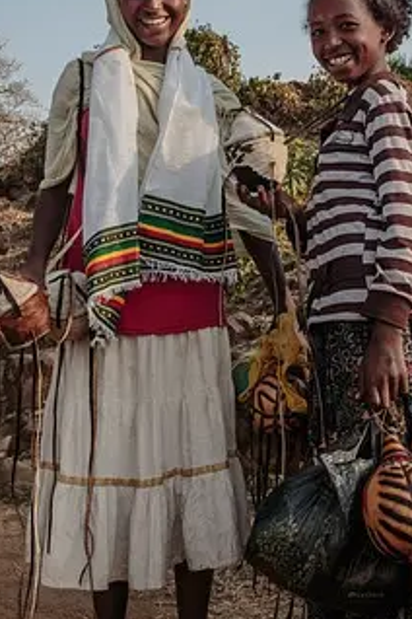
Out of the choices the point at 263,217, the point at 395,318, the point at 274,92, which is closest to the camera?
the point at 395,318

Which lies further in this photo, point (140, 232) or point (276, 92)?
point (276, 92)

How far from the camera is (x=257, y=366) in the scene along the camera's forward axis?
8.18 ft

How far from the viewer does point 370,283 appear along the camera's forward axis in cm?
226

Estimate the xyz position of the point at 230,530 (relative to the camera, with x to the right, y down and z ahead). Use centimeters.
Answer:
(6, 52, 257)

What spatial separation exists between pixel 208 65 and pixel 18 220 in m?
3.37

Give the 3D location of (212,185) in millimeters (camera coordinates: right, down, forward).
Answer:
(17, -311, 2595)

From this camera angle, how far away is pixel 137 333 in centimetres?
254

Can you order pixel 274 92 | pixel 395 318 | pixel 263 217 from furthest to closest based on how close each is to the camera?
pixel 274 92, pixel 263 217, pixel 395 318

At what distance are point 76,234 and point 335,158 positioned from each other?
0.68 m

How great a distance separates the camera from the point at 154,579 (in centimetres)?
251

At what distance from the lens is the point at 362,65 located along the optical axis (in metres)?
2.40

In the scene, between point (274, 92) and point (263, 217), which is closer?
point (263, 217)

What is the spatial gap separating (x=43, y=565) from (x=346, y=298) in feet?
3.11

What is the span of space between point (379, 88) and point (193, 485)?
1.04 m

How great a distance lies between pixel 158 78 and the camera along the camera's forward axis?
8.55 feet

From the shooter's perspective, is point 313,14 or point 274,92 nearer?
point 313,14

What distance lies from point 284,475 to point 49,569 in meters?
0.60

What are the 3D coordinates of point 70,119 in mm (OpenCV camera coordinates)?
(-346, -484, 2616)

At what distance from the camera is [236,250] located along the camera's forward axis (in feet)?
8.89

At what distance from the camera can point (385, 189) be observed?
2257 millimetres

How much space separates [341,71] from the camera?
7.90ft

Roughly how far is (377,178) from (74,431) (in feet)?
3.12
